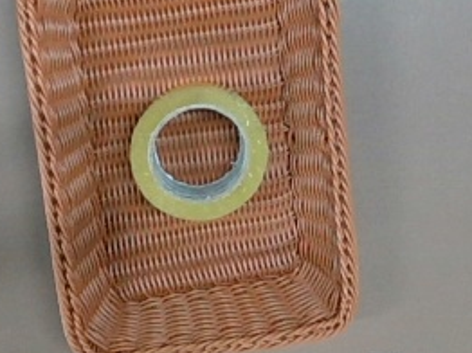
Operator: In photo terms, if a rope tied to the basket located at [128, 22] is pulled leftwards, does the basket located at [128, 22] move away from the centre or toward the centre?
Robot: away from the centre
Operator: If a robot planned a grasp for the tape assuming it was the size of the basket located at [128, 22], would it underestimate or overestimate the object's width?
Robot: overestimate
